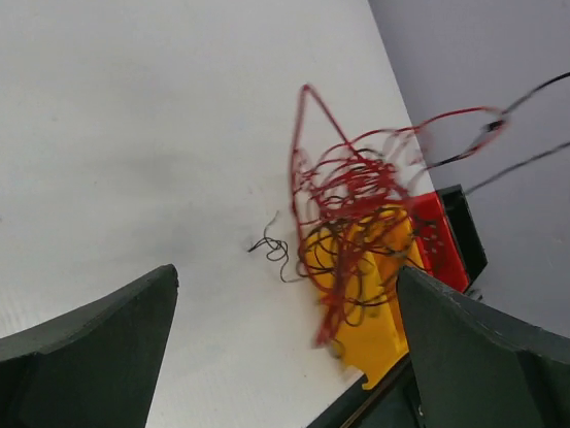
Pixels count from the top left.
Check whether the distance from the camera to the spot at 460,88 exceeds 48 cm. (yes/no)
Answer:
yes
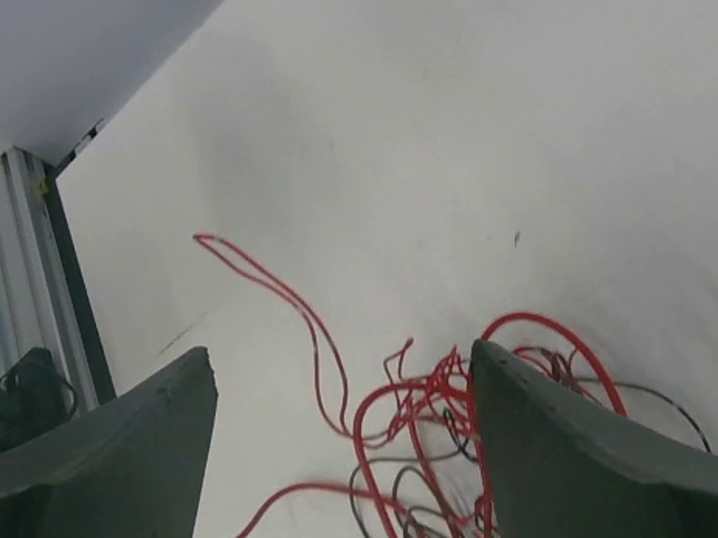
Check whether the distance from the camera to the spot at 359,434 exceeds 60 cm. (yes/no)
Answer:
no
